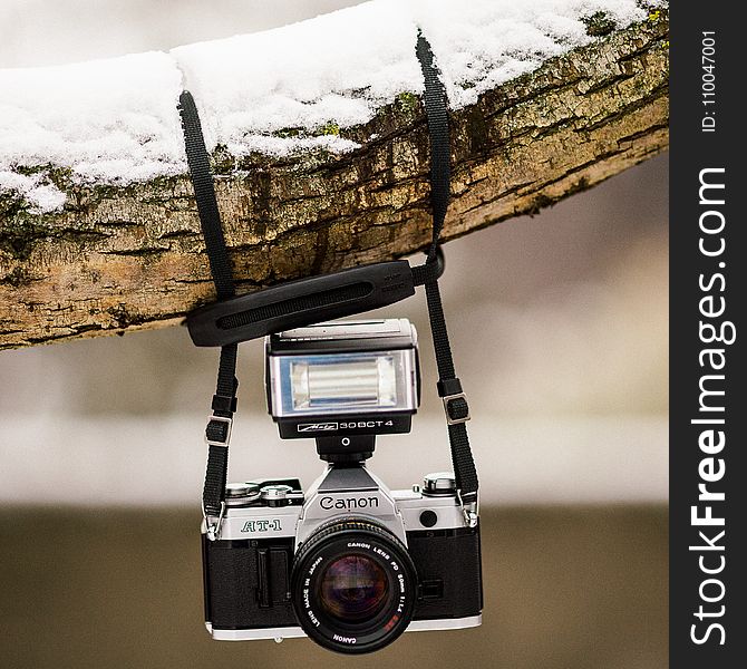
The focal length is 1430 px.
The maximum extent of the black camera body panel is roughly 0.142 m.
The span of the canon film camera from edge to edge is 0.137 m.
From the image, the width of the camera lens at pixel 353,585 is estimated at 0.061 m.
